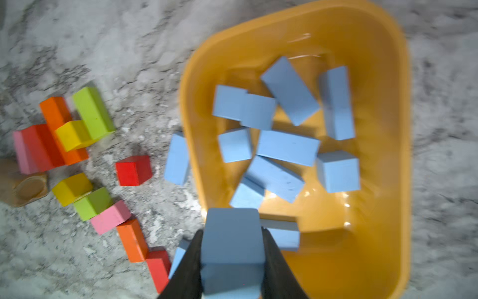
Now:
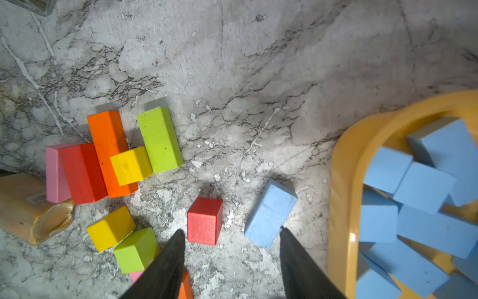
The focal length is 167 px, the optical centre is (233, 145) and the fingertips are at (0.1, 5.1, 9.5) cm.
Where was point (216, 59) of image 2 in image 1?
[122, 43]
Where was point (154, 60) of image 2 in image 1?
[80, 52]
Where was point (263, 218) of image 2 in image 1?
[173, 161]
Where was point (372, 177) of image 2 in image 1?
[221, 110]
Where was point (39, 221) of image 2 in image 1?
[16, 188]
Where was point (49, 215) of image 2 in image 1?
[25, 184]
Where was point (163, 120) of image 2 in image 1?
[90, 96]
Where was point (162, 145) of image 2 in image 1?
[93, 116]
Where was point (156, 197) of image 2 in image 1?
[103, 162]
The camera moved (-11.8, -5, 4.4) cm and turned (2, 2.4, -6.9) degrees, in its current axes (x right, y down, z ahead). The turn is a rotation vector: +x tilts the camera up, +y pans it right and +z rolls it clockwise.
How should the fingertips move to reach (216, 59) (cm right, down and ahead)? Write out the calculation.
In image 1: (122, 43)
Lens distortion: small
With the camera's turn undone = (122, 43) rotated by (-2, -2.4, 6.9) degrees = (127, 35)
Shift in x = 127 - 216 = -89 px
Pixels from centre = 127 - 233 = -106 px
Depth = (focal length × move right - pixels from centre × move ahead) / shift = (167 × (-11.8) - (-106) × 4.4) / (-89) = (-1970.6 - (-466.4)) / (-89) = -1504.2 / (-89) = 16.9 cm
Right of the camera ≈ -1.7 cm
Down from the camera ≈ -8.0 cm
From the fingertips = (right, down, depth) - fingertips = (-1.7, -8.0, 16.9) - (0.1, 5.1, 9.5) = (-1.8, -13.1, 7.4) cm
Between the fingers? no
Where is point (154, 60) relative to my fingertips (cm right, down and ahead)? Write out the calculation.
In image 1: (80, 52)
Lens distortion: small
With the camera's turn undone = (80, 52) rotated by (-2, -2.4, 6.9) degrees = (82, 38)
Shift in x = 82 - 154 = -72 px
Pixels from centre = 82 - 233 = -151 px
Depth = (focal length × move right - pixels from centre × move ahead) / shift = (167 × (-11.8) - (-151) × 4.4) / (-72) = (-1970.6 - (-664.4)) / (-72) = -1306.2 / (-72) = 18.1 cm
Right of the camera ≈ -8.5 cm
Down from the camera ≈ -8.6 cm
From the fingertips = (right, down, depth) - fingertips = (-8.5, -8.6, 18.1) - (0.1, 5.1, 9.5) = (-8.6, -13.7, 8.6) cm
Between the fingers? no
